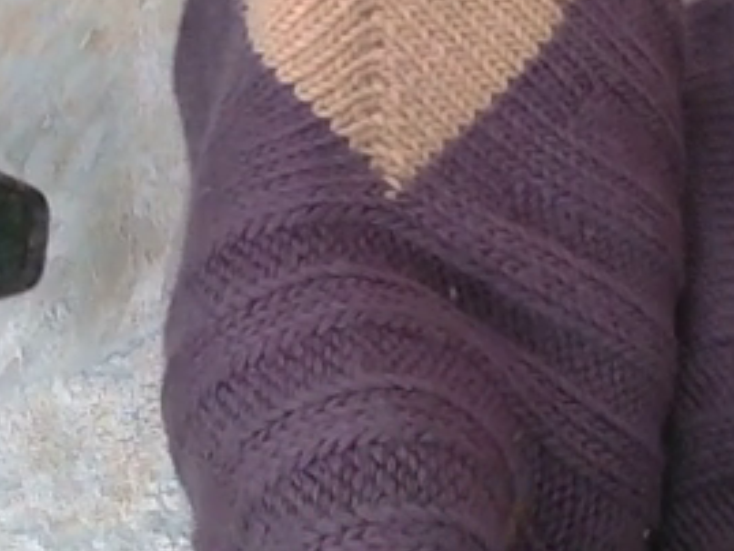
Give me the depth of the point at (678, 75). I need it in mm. 111mm.
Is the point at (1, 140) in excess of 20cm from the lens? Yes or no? Yes.
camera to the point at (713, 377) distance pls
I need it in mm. 108mm.
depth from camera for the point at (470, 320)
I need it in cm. 9.6cm.
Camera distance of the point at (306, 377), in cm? 8.7cm.
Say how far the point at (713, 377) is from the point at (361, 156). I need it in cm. 4.3cm.
